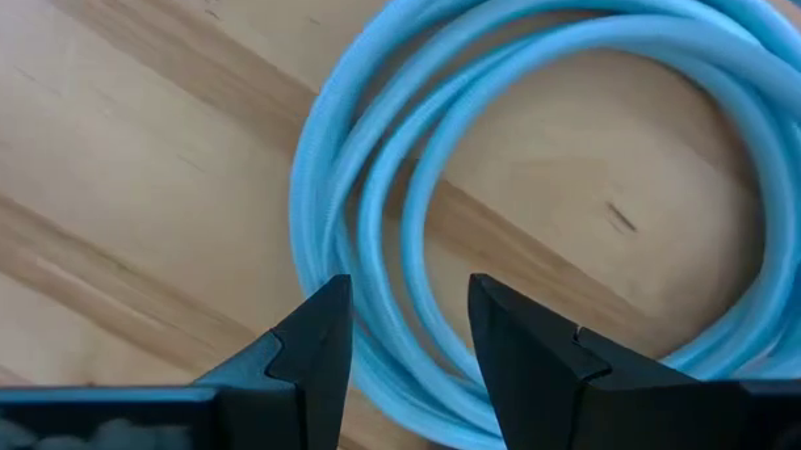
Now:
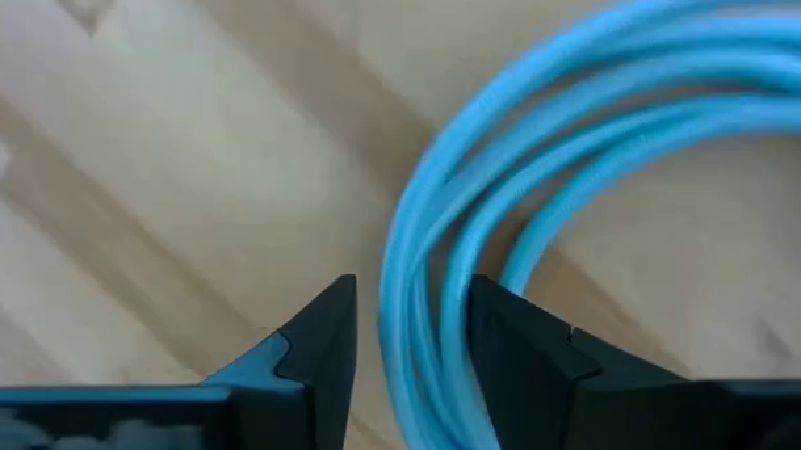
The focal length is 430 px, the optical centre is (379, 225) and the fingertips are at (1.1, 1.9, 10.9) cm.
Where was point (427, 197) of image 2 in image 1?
[320, 157]
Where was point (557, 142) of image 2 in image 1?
[437, 84]
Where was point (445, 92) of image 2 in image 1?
[314, 55]
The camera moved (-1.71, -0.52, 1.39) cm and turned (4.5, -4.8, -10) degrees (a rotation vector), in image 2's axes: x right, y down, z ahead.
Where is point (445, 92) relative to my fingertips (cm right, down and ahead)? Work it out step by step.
Match in image 1: (314, 55)
Lens distortion: small
Without the rotation = (314, 55) rotated by (-4.5, 4.8, 10) degrees = (378, 88)
Disparity in x = 378 - 445 = -67 px
Pixels from centre = 378 - 379 = -1 px
Depth = (focal length * move right - pixels from centre * move ahead) / disparity = (430 * (-1.71) - (-1) * 1.39) / (-67) = (-735.3 - (-1.39)) / (-67) = -733.91 / (-67) = 11.0 cm
Right of the camera = (x - centre x) * depth / focal length = (445 - 379) * 11.0 / 430 = 1.7 cm
Down from the camera = (y - centre y) * depth / focal length = (92 - 225) * 11.0 / 430 = -3.4 cm
Offset = (right, down, depth) - fingertips = (1.7, -3.4, 11.0) - (1.1, 1.9, 10.9) = (0.6, -5.3, 0.1) cm
Between the fingers? no
